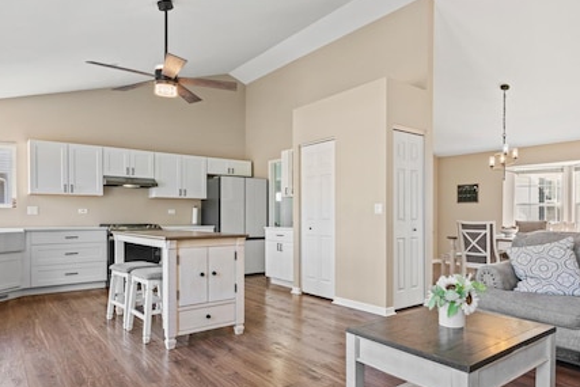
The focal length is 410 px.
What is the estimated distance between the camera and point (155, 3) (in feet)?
13.8

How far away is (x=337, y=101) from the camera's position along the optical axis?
5116 mm

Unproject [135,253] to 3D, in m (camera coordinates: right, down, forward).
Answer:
(-2.13, 0.85, 5.97)

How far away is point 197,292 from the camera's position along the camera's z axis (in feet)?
11.6

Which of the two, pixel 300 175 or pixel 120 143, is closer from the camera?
pixel 300 175

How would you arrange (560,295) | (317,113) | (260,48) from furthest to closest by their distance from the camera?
(260,48) → (317,113) → (560,295)

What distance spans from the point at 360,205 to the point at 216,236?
5.95 feet

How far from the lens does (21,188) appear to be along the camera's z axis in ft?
20.6

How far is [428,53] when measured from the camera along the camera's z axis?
476 centimetres

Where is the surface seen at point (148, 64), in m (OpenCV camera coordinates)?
(-1.88, -1.72, 6.00)

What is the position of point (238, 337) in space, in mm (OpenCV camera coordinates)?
(-444, 1271, 3608)

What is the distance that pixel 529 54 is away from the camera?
5.00 m

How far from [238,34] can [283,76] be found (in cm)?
169

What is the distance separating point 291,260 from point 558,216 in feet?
18.2

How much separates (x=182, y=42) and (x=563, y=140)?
6.67 meters

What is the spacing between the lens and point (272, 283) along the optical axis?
21.3 feet

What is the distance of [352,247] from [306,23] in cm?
313

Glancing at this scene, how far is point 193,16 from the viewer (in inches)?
190

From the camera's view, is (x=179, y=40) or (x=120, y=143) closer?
(x=179, y=40)

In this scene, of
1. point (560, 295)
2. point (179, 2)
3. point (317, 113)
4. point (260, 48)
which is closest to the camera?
point (560, 295)

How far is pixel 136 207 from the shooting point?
709cm

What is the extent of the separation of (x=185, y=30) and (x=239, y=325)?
3.51 meters

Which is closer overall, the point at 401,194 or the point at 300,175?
the point at 401,194
